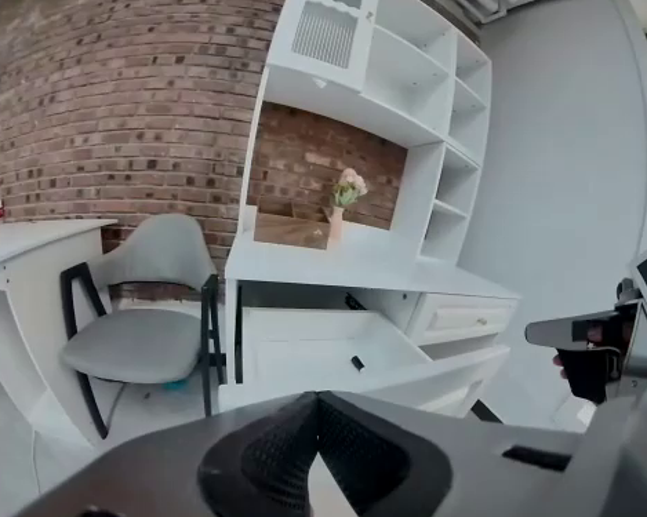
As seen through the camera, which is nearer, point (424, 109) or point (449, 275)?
point (449, 275)

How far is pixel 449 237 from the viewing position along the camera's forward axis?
999 mm

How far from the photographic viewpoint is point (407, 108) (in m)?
0.916

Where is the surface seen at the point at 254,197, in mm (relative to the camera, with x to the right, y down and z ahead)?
(-293, -267, 869)

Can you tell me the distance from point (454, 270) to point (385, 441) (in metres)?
0.919

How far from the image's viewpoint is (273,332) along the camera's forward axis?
431mm

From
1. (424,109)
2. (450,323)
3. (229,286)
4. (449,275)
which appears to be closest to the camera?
(229,286)

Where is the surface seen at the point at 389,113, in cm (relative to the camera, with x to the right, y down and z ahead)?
(24.0, -53.1, 68.4)

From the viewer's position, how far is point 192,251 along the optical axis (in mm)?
690

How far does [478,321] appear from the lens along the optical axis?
0.553 metres

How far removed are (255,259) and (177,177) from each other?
700 millimetres

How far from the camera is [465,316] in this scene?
1.681 feet

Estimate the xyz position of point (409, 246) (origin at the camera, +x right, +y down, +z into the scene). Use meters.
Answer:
(0.382, -0.061, 0.908)

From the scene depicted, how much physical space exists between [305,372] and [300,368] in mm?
15

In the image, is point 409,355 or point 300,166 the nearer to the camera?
point 409,355

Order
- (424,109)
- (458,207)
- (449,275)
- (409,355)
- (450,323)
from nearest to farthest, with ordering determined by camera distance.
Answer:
(409,355)
(450,323)
(449,275)
(424,109)
(458,207)

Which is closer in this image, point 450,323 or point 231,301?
point 231,301

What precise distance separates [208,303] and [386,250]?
27.84 inches

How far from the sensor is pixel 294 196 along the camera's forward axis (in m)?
0.928

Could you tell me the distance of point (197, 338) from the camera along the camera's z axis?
0.537 m

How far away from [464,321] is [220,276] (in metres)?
0.970

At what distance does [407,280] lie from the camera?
44.2 centimetres

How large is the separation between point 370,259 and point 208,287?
442mm
